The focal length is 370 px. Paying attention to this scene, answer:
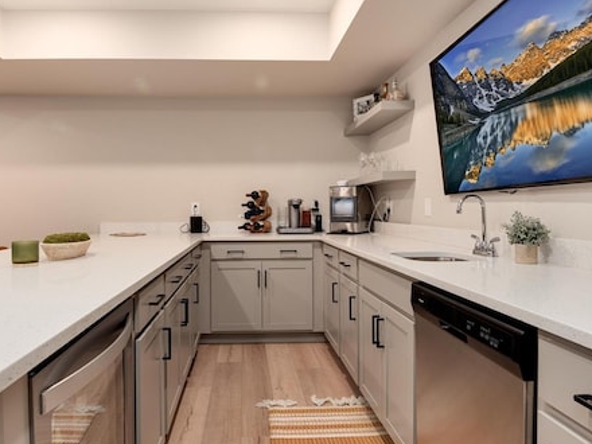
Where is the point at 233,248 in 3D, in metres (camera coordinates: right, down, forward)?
(-0.54, 0.22, 3.15)

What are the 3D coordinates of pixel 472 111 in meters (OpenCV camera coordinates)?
(0.91, -0.58, 2.04)

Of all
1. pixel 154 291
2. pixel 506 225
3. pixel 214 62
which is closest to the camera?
pixel 154 291

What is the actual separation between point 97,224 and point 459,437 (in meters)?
3.50

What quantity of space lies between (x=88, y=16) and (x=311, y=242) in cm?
245

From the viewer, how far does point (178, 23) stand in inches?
105

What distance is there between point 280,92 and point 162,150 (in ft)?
4.29

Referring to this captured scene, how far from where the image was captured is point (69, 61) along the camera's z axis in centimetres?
261

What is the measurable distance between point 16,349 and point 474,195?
191 cm

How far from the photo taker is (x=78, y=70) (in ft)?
9.21

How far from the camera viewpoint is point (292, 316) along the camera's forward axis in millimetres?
3197

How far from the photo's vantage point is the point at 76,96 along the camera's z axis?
3.47m

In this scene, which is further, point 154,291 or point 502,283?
point 154,291

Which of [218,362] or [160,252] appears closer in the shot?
[160,252]

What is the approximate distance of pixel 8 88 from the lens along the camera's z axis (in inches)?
125

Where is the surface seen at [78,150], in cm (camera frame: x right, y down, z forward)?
(-217, -72, 353)

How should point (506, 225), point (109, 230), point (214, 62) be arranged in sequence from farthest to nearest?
point (109, 230) > point (214, 62) > point (506, 225)

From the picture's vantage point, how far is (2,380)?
1.65 ft

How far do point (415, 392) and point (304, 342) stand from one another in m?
1.84

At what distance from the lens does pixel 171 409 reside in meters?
1.83

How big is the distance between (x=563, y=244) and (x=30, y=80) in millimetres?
3826

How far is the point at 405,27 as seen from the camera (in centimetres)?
234

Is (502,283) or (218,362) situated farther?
(218,362)
